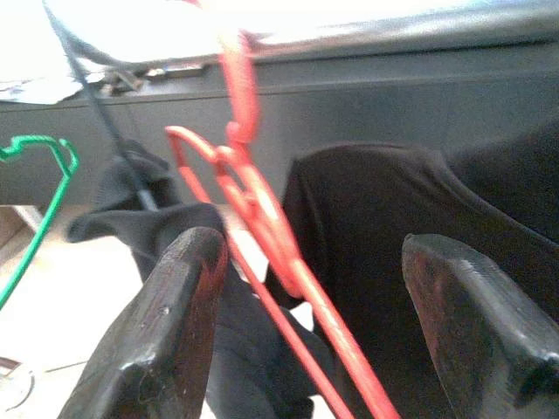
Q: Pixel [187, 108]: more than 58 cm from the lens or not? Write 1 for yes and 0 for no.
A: 1
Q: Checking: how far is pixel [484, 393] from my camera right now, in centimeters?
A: It's roughly 6.4 cm from the lens.
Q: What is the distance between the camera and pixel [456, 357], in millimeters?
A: Estimated at 73 mm.
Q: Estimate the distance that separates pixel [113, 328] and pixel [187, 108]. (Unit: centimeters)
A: Close to 83.2 cm.
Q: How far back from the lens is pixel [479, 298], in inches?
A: 2.6 in from the camera.
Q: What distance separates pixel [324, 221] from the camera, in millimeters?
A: Close to 298 mm.
